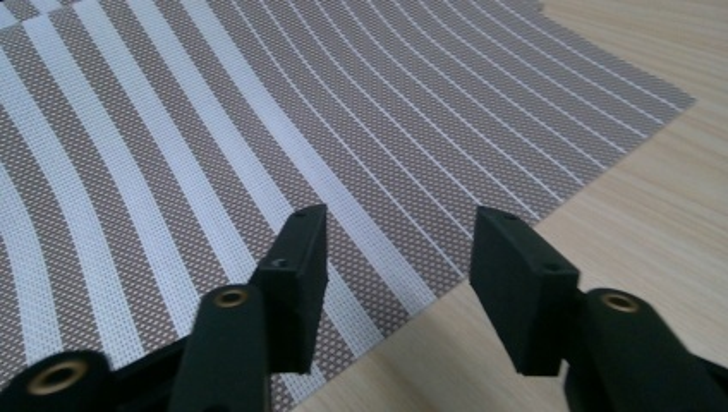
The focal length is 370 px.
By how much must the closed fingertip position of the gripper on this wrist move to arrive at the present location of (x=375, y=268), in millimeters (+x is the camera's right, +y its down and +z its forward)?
(-4, 17, 28)

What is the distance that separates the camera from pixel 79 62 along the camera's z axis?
0.216m

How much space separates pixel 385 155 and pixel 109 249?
0.397 ft

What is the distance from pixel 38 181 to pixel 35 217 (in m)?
0.021

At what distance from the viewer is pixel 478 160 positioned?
16.2 centimetres

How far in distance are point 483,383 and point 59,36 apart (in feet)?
0.991

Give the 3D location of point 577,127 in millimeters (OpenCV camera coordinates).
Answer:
(96, -35, 167)

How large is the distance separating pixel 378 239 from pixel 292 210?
3.8 cm

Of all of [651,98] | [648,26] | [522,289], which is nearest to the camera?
[522,289]

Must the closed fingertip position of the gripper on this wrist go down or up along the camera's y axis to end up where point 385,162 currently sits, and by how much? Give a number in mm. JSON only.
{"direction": "up", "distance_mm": 26}

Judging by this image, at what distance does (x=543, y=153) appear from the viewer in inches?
6.35

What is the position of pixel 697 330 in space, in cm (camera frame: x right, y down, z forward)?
(10.8, 4.0, 12.0)

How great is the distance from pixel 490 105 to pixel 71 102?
21.9cm

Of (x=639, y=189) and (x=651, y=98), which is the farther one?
(x=651, y=98)

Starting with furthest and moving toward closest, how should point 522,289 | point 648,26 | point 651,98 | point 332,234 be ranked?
point 648,26
point 651,98
point 332,234
point 522,289

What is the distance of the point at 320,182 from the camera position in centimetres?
16.2

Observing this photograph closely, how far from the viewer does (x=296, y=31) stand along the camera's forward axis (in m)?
0.217

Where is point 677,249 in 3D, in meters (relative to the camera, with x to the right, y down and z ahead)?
(0.114, 0.016, 0.135)

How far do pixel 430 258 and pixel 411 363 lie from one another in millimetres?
38

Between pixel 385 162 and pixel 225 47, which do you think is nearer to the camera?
pixel 385 162

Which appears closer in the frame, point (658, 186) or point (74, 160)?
point (658, 186)

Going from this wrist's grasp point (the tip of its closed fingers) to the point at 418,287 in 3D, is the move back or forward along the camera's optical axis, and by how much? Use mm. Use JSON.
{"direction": "forward", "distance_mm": 23}

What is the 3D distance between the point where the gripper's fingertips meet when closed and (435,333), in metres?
0.042

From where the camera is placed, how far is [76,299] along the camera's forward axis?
0.458 feet

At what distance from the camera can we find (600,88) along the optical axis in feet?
0.585

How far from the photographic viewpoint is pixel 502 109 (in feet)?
0.579

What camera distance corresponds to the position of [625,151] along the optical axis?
6.24 inches
